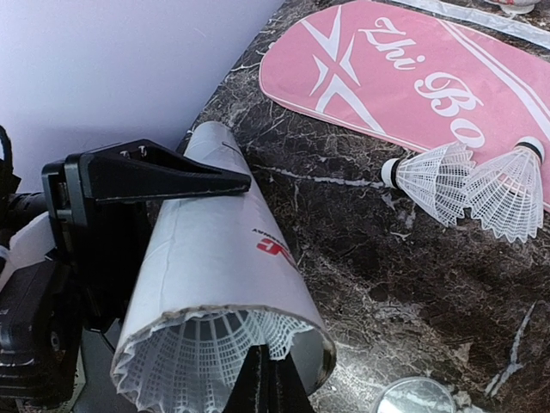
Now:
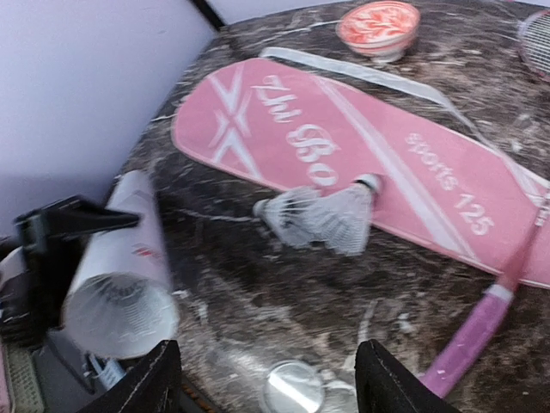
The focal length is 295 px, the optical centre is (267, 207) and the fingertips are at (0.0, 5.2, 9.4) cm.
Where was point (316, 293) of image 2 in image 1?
[460, 289]
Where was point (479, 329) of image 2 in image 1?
out of view
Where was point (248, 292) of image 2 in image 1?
[365, 280]
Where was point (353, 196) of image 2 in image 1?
[530, 163]
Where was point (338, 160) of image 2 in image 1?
[485, 117]
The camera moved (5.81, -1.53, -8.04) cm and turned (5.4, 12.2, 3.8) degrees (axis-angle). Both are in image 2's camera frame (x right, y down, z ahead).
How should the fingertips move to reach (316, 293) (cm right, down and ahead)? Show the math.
In image 1: (460, 289)
Lens distortion: too large to triangulate
Depth by eye ≈ 28.0 cm
Right of the camera ≈ 4.9 cm
Down from the camera ≈ 8.5 cm
From the fingertips = (right, down, depth) − fingertips = (4.9, 8.5, 28.0) − (0.0, 5.2, 9.4) = (4.9, 3.3, 18.6) cm
Would closing now pinch that exact spot? no
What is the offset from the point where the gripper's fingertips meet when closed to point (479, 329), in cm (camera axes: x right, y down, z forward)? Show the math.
In image 1: out of view, so can't triangulate
Depth by eye ≈ 17.1 cm
Right of the camera ≈ 16.1 cm
Down from the camera ≈ 9.2 cm
From the fingertips = (right, down, depth) − fingertips = (16.1, 9.2, 17.1) − (0.0, 5.2, 9.4) = (16.1, 4.0, 7.7) cm
Would closing now pinch that exact spot? no
